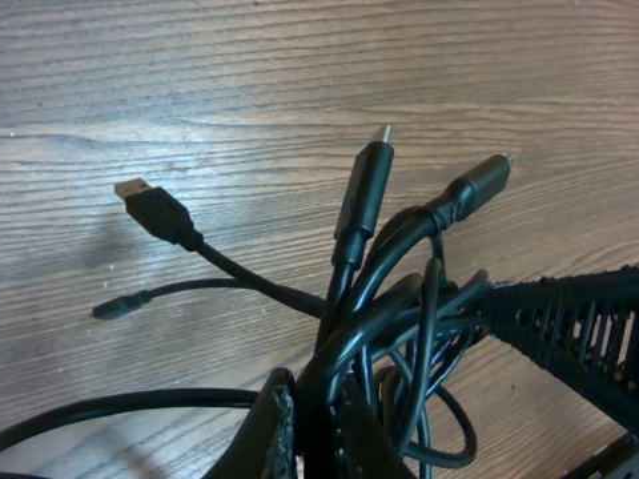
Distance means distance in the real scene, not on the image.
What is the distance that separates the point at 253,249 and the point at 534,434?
0.323 metres

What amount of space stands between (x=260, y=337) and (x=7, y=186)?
0.169 m

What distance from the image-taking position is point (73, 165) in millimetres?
245

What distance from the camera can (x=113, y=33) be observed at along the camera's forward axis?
0.843 feet

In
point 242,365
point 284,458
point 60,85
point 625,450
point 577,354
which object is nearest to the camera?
point 284,458

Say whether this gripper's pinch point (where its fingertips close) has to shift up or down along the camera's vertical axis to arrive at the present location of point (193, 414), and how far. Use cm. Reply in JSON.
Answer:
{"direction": "down", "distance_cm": 7.5}

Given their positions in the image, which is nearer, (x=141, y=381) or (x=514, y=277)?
(x=141, y=381)

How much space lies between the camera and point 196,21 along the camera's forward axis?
27.9 centimetres

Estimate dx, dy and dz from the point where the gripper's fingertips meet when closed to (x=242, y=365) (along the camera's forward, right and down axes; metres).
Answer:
(0.188, -0.049, 0.048)

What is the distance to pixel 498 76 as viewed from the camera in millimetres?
403

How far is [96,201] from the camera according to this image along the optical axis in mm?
249

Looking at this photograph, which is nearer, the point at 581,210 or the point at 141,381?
the point at 141,381

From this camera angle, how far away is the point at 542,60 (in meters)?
0.433

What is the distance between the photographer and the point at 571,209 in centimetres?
44.3

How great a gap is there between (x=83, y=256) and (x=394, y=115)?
9.66 inches

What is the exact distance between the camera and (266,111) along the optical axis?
298 mm

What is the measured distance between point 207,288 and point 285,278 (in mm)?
54

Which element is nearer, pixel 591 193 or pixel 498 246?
pixel 498 246

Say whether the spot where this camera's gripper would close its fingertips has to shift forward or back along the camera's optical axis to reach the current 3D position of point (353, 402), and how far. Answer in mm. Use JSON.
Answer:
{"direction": "back", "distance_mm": 19}

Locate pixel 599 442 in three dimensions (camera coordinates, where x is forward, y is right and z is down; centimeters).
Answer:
(44.5, 29.2, 21.2)

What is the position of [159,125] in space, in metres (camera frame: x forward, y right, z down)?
(0.266, -0.099, -0.070)

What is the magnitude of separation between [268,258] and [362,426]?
0.756 feet

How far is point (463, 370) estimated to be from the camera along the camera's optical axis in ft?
1.204

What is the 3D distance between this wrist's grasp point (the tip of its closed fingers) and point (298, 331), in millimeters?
209

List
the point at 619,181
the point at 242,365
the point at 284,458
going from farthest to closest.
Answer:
1. the point at 619,181
2. the point at 242,365
3. the point at 284,458

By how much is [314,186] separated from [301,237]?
0.125 ft

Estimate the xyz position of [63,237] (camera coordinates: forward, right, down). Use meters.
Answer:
(0.241, -0.143, -0.001)
